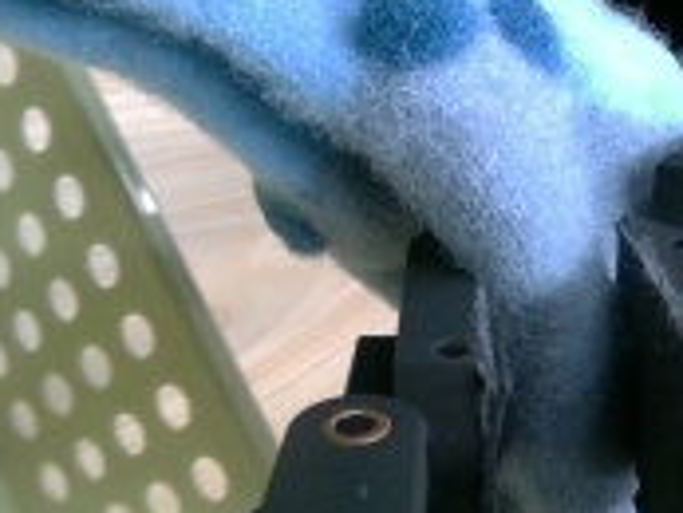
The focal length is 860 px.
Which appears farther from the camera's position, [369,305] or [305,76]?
[369,305]

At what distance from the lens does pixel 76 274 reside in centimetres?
17.8

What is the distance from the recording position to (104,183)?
0.552 ft

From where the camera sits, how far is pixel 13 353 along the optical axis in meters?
0.20

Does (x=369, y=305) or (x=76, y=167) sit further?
(x=369, y=305)

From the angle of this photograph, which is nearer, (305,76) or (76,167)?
(305,76)

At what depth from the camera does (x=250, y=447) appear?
15.9 centimetres

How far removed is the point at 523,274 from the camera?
0.08 m

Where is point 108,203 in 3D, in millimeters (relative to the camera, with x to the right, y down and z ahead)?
(-43, -10, 169)

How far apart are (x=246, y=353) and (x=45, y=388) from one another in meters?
0.09

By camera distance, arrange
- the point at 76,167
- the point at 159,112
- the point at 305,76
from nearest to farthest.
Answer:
the point at 305,76, the point at 76,167, the point at 159,112

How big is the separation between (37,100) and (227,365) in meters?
0.06

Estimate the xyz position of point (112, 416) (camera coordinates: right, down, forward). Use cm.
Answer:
(-4.4, 3.2, 18.0)

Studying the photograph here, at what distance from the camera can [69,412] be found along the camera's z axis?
0.19 metres

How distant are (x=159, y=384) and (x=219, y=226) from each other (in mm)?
123

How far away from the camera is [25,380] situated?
196 millimetres

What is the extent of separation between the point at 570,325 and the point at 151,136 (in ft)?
0.74

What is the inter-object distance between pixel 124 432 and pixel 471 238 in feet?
0.38

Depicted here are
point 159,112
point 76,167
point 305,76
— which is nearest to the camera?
point 305,76

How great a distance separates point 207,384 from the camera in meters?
0.16

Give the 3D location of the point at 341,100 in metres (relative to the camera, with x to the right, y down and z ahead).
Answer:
(0.000, -0.015, 0.084)

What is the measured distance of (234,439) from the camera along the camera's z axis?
161mm
